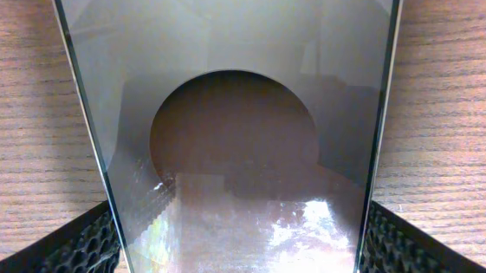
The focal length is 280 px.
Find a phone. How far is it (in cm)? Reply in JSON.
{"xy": [230, 52], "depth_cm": 7.1}
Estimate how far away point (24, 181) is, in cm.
9.1
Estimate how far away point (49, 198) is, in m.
0.094
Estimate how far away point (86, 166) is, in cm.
8.9
